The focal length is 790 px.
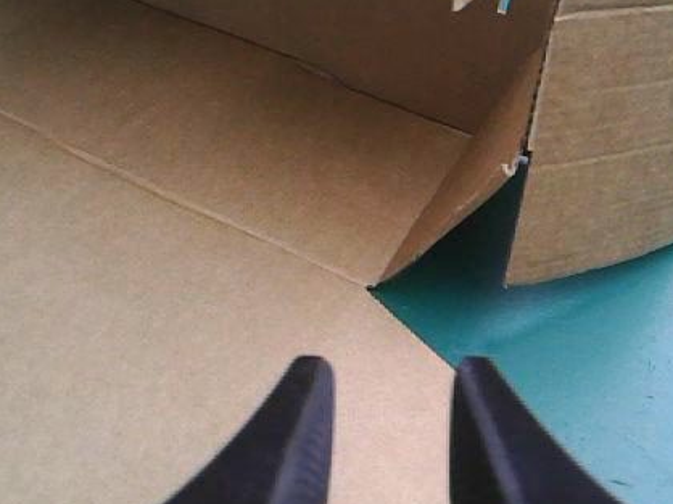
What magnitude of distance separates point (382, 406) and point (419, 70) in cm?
14.8

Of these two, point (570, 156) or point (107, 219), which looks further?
point (107, 219)

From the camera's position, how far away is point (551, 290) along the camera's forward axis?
0.303 meters

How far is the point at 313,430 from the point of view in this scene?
9.7cm

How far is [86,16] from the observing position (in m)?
0.412

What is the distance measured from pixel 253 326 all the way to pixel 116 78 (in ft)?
0.518

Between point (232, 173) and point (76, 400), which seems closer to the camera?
point (76, 400)

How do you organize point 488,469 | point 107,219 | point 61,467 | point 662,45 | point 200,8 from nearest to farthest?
point 488,469 < point 662,45 < point 61,467 < point 107,219 < point 200,8

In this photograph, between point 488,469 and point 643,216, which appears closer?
point 488,469

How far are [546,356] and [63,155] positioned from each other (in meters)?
0.219

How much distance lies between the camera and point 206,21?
400mm

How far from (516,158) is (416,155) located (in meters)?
0.124

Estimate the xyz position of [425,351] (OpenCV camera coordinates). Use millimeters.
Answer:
(32, 36, 287)

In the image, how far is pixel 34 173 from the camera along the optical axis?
1.131 ft

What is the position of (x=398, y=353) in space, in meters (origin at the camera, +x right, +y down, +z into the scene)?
(0.022, 0.036, 0.287)

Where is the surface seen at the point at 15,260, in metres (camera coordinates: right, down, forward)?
(-0.123, 0.003, 0.317)

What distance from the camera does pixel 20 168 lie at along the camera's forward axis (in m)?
0.347

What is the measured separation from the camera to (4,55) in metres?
0.393

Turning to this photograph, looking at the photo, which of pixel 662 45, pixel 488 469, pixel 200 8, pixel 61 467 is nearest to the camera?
pixel 488 469

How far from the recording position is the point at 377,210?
1.078 feet

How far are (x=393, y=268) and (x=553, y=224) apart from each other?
6.4cm

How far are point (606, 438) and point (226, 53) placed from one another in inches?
9.83

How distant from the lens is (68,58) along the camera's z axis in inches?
15.42
